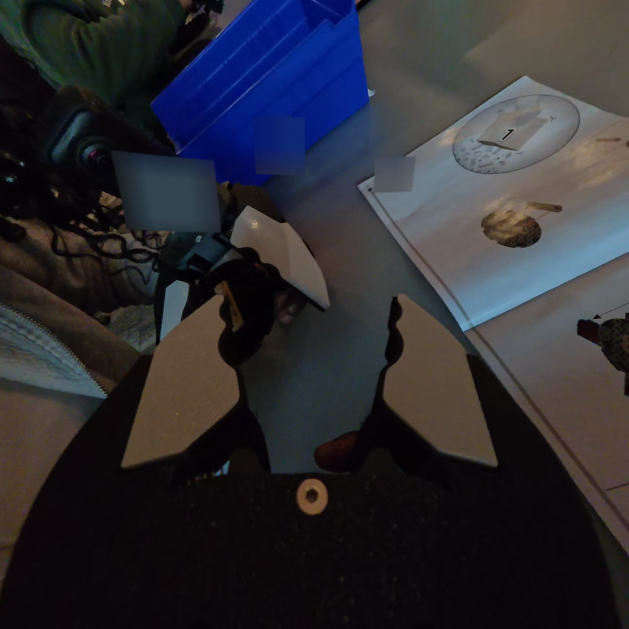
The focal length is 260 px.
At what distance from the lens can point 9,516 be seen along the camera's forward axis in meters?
0.162

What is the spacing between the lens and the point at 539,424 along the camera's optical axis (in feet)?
0.500

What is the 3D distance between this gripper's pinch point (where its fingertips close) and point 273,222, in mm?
51

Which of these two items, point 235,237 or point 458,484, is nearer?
point 458,484

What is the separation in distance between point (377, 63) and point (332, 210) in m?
0.259

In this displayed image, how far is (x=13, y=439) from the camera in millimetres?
179

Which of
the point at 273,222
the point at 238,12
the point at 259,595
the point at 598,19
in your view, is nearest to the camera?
the point at 259,595

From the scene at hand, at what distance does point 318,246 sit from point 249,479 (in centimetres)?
26.2

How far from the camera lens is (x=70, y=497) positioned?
5.2 centimetres

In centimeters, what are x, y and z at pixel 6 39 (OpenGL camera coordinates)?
(-74.1, 66.2, -63.5)

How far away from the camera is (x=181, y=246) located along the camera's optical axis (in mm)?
191

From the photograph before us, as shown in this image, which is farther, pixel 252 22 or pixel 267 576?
pixel 252 22

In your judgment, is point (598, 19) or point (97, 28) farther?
point (97, 28)

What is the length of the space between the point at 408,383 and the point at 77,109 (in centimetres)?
19.3

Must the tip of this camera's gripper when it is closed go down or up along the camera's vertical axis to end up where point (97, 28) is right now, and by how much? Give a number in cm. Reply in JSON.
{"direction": "up", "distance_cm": 64.3}

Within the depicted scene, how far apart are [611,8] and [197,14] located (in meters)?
0.975

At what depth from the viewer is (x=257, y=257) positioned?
15.9 centimetres

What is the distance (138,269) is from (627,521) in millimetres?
437

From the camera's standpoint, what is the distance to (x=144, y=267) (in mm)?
315

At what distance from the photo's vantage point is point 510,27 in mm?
285

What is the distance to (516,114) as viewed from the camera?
0.239 metres

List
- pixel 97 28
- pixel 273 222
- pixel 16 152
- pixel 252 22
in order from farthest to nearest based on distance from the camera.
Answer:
pixel 97 28, pixel 252 22, pixel 16 152, pixel 273 222

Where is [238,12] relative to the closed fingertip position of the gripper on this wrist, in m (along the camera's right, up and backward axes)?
(-0.202, 0.799, -0.564)

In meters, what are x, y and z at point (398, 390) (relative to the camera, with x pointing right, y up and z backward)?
(0.024, -0.022, -0.075)

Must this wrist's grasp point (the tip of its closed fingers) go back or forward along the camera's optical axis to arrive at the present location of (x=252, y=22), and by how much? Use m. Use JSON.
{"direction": "forward", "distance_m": 0.244}

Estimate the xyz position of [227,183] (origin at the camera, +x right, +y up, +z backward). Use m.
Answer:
(-0.065, 0.097, -0.196)

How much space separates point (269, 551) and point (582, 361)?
199 millimetres
